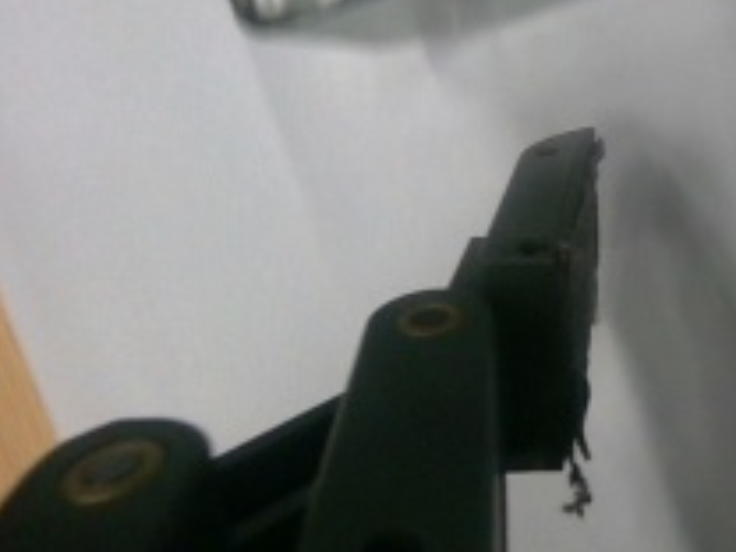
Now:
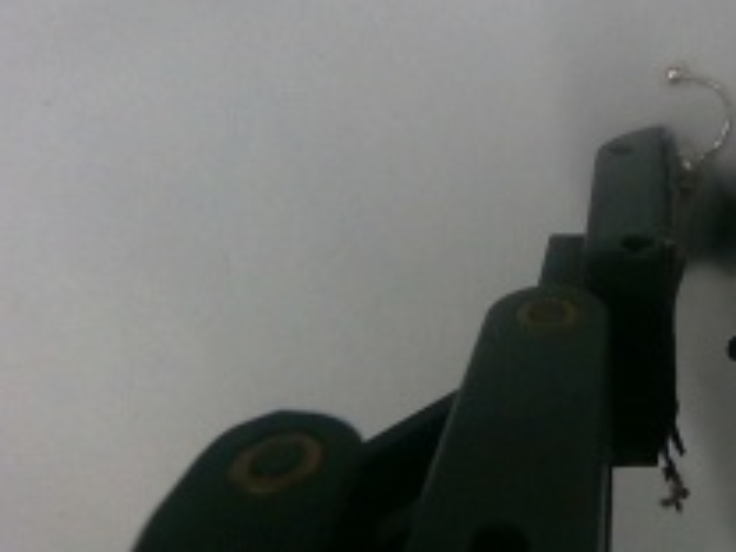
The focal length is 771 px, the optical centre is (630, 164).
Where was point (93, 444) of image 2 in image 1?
[652, 538]
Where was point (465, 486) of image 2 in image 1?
on the gripper
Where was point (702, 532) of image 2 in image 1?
out of view
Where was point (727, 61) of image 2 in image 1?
out of view
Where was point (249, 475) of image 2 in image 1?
on the gripper
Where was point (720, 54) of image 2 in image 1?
out of view
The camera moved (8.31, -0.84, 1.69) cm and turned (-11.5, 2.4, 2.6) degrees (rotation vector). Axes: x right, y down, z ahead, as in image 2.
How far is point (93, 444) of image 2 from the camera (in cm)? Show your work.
Match in image 1: (652, 538)
Lens distortion: small
With the camera's turn undone = (652, 538) rotated by (11.5, -2.4, -2.6) degrees = (632, 361)
Disparity in x = 632 - 93 = 539 px
Pixels from centre = 632 - 630 = 2 px
Depth = (focal length * move right - pixels from centre * move ahead) / disparity = (771 * 8.31 - 2 * 1.69) / 539 = (6407.01 - 3.38) / 539 = 6403.63 / 539 = 11.9 cm
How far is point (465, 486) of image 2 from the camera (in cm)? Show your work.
Match in image 1: it moves with the camera, so can't triangulate
Depth: about 5.3 cm
